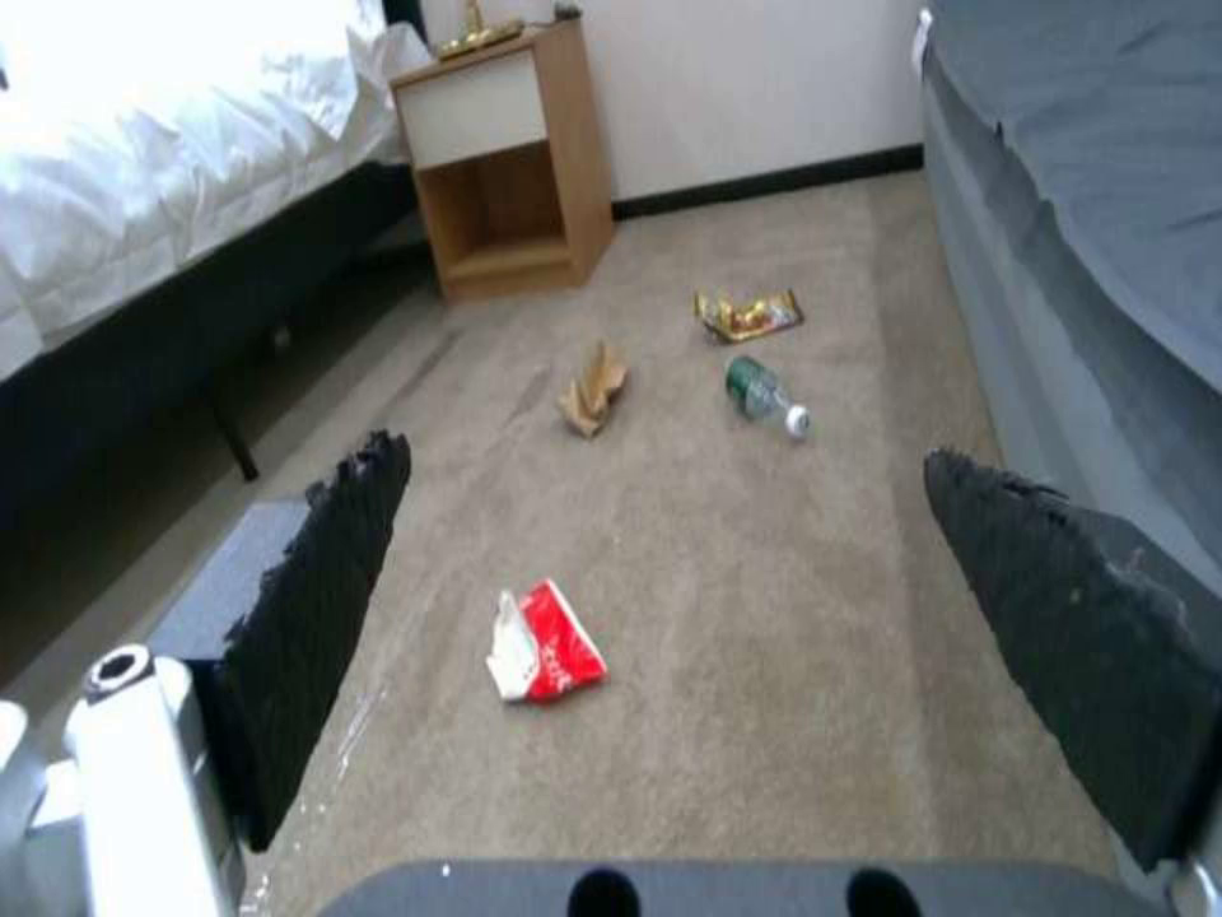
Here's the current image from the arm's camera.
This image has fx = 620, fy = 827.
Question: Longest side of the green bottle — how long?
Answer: 14.8 cm

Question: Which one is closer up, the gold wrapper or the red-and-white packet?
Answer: The red-and-white packet

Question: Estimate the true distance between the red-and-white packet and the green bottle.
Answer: 44.3 cm

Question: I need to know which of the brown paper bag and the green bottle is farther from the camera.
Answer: The brown paper bag

